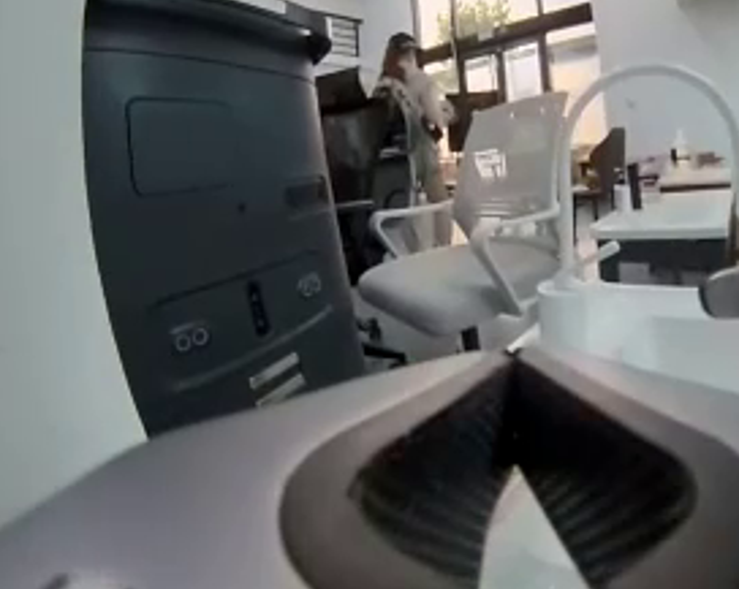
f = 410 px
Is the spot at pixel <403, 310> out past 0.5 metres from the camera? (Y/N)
Y
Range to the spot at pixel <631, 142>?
3.76 metres
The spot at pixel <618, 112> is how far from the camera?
3.76 metres
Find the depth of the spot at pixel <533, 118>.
1.01 metres
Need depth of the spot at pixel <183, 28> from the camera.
0.49 metres
